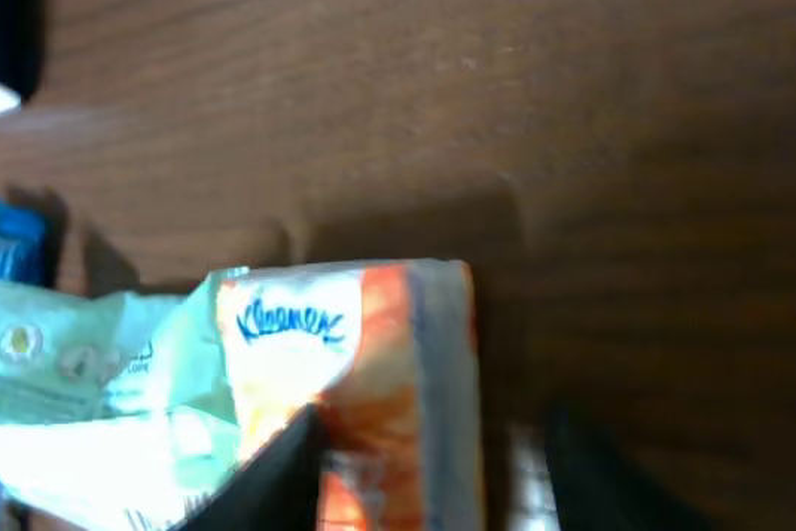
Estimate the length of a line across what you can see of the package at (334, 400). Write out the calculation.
Physical size: about 4.9 cm
Edges: (237, 406), (478, 392)
Size in the image = sqrt((478 - 237)^2 + (406 - 392)^2) = 241 px
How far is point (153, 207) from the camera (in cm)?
16.2
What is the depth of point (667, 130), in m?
0.086
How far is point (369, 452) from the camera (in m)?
0.085
